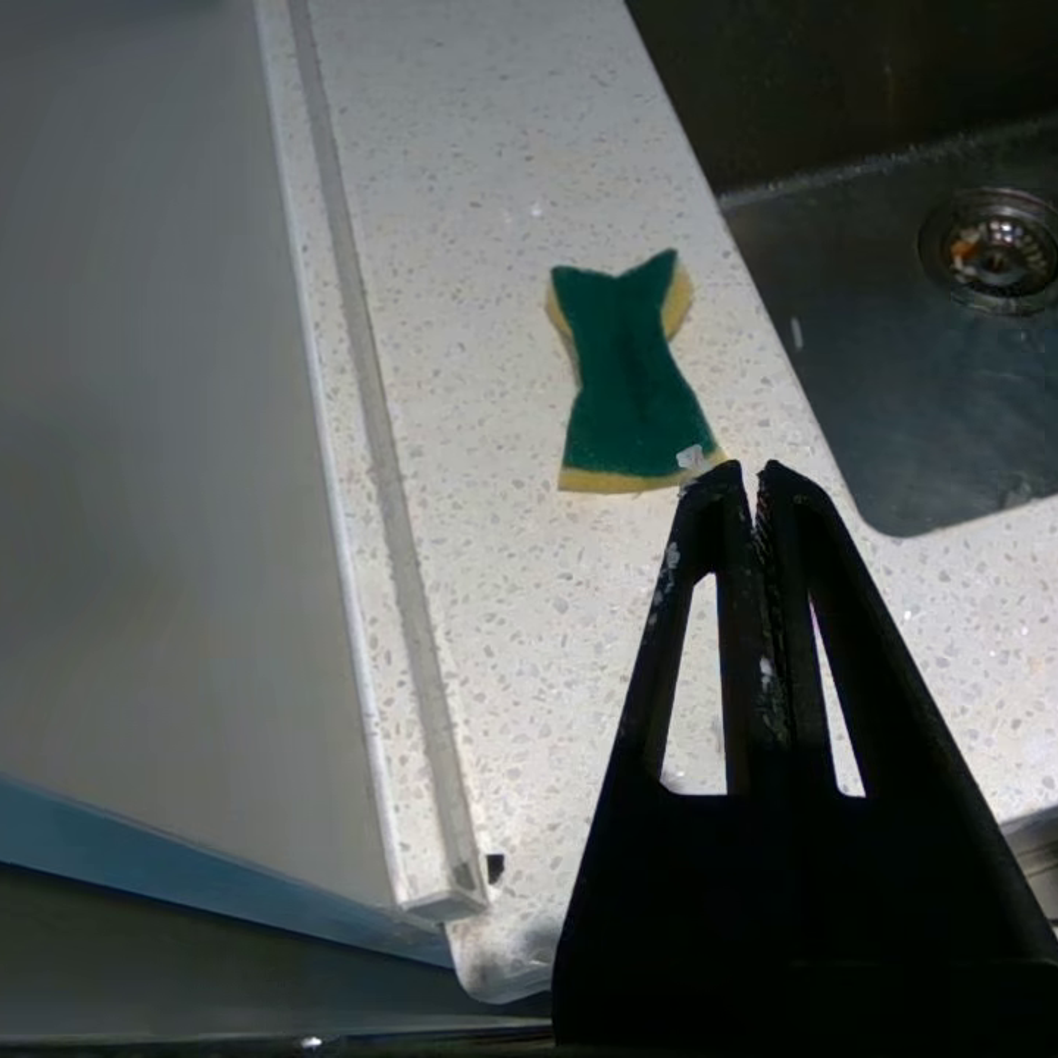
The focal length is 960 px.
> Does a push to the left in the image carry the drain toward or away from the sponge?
toward
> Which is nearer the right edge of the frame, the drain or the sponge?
the drain
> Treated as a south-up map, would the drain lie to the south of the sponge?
yes
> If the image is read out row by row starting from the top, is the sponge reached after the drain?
yes
